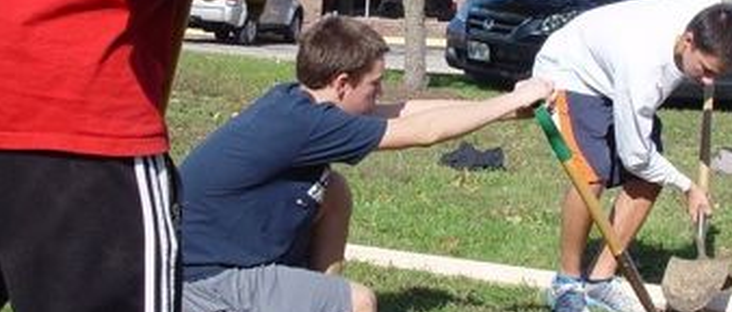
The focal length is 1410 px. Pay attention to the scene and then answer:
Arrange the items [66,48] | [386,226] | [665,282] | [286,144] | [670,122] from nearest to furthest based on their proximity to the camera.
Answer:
[66,48] → [286,144] → [665,282] → [386,226] → [670,122]

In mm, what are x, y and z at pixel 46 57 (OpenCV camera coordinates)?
(-447, -139, 2010)

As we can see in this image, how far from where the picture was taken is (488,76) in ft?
47.2

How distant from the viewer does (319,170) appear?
405cm

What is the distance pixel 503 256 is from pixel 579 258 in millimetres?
878

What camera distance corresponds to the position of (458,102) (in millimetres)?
3722

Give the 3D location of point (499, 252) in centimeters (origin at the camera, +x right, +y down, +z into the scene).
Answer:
(59, 43, 629)

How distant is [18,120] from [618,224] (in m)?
3.82

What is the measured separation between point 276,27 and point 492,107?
20.8m

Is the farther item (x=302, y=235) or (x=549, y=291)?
(x=549, y=291)

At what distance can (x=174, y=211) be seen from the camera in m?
2.18

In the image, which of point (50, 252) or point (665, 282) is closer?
point (50, 252)

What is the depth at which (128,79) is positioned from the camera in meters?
2.04

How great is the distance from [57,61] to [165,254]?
0.33 meters

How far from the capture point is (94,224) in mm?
2057

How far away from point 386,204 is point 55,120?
5134 millimetres

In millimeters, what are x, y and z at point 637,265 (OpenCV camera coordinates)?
(1225, 494, 6332)

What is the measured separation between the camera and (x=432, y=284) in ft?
17.9

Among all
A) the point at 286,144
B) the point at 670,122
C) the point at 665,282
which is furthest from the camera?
the point at 670,122

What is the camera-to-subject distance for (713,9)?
4.87m

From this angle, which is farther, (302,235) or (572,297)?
(572,297)

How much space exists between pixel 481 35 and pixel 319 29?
10.1 metres

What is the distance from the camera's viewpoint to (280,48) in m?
22.3
